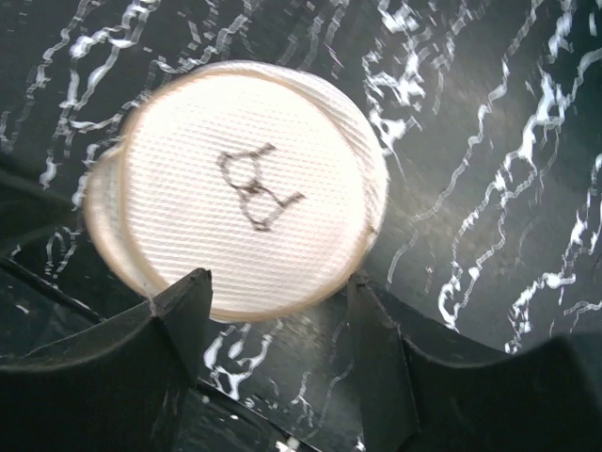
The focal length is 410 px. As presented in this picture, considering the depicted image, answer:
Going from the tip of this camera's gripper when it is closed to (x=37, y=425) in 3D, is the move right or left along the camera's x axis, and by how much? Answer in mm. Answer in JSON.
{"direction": "left", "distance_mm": 26}

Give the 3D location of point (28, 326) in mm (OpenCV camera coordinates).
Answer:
(-227, 84, 335)

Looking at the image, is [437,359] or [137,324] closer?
[437,359]

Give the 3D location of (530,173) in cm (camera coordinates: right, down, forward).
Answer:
(16.8, -3.8, 29.9)

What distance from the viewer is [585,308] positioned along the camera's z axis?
29.3 centimetres

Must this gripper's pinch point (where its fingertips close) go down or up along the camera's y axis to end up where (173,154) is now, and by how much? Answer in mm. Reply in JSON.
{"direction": "up", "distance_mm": 63}

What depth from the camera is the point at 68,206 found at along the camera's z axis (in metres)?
0.225

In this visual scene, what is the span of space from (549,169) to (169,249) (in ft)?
0.890

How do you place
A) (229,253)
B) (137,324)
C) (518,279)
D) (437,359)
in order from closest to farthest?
(437,359) → (137,324) → (229,253) → (518,279)

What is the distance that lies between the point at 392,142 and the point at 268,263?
0.137 meters

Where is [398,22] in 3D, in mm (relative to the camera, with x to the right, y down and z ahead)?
(74, -155, 311)

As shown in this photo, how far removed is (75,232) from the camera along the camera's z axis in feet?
1.087

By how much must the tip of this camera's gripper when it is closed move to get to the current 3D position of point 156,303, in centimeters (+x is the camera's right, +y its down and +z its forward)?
(-2.9, 0.1, -4.4)

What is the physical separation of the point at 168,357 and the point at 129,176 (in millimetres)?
171

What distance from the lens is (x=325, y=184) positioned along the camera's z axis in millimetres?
268

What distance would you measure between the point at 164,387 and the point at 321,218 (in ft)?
0.593

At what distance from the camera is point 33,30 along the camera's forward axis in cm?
33.9

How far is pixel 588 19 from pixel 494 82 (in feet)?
0.264

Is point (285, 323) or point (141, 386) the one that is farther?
point (285, 323)

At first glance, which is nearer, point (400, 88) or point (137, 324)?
point (137, 324)

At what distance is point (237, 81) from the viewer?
26.8 cm

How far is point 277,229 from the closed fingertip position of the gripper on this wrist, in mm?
109

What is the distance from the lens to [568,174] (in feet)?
0.973

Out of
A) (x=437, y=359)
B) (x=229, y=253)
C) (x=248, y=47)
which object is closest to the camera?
(x=437, y=359)

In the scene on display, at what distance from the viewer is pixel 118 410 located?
0.069 metres

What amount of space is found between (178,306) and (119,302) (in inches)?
9.97

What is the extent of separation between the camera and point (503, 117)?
11.89 inches
